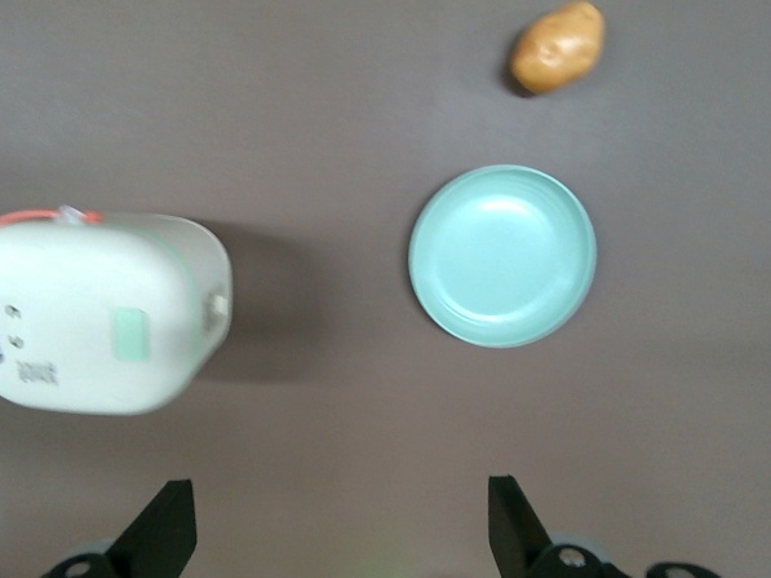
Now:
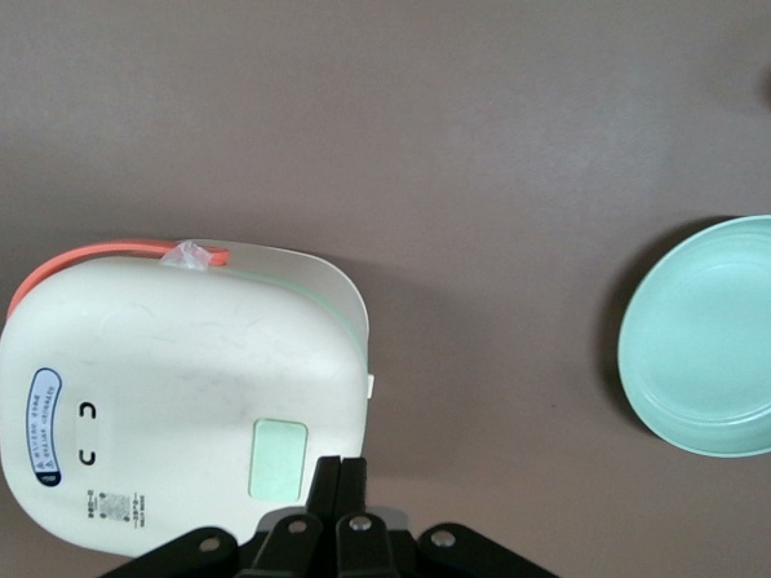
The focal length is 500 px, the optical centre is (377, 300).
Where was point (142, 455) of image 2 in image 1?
[50, 338]
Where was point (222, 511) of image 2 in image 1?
[101, 369]
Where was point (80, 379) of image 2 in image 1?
[7, 293]
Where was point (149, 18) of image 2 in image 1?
[53, 58]
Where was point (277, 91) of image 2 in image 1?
[150, 103]
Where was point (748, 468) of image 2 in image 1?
[531, 356]
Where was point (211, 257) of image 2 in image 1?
[86, 217]
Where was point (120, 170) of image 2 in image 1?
[46, 168]
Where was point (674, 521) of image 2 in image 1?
[483, 400]
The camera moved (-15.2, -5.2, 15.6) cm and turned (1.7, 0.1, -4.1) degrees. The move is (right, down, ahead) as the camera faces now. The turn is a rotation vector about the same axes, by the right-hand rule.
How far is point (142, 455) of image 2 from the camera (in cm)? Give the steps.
Match in image 1: (50, 338)
Lens distortion: small
Corrected for the turn = (50, 338) rotated by (-1.7, -0.1, 4.1) degrees = (46, 329)
Shift in y = 329 - 455 = -126 px
Pixels from centre = 329 - 300 = 29 px
Depth = (focal length * move down - pixels from centre * move ahead) / shift = (500 * (-5.2) - 29 * 15.6) / (-126) = (-2600 - 452.4) / (-126) = -3052.4 / (-126) = 24.2 cm
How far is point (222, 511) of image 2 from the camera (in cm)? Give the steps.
Match in image 1: (101, 369)
Lens distortion: small
Corrected for the turn = (101, 369) rotated by (-1.7, -0.1, 4.1) degrees = (94, 364)
Shift in y = 364 - 511 = -147 px
Pixels from centre = 364 - 300 = 64 px
Depth = (focal length * move down - pixels from centre * move ahead) / shift = (500 * (-5.2) - 64 * 15.6) / (-147) = (-2600 - 998.4) / (-147) = -3598.4 / (-147) = 24.5 cm
